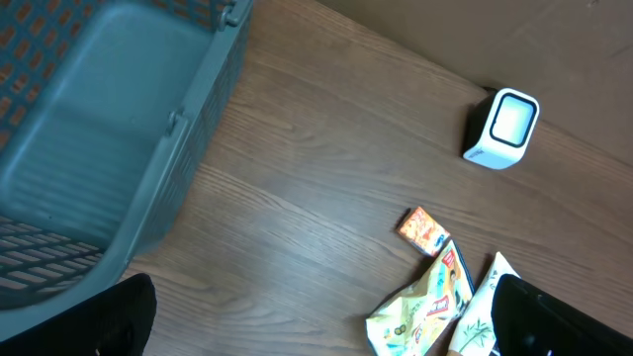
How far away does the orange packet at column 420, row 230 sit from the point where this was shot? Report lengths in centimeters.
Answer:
around 52.7 cm
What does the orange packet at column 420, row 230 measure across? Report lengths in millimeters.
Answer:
around 52 mm
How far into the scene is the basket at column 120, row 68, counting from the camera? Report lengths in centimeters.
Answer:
around 48.3 cm
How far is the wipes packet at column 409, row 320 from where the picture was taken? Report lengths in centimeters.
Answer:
around 47.6 cm
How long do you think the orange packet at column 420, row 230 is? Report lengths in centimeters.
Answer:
around 7.7 cm
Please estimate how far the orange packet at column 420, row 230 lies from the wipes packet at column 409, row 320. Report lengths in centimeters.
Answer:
around 14.0 cm
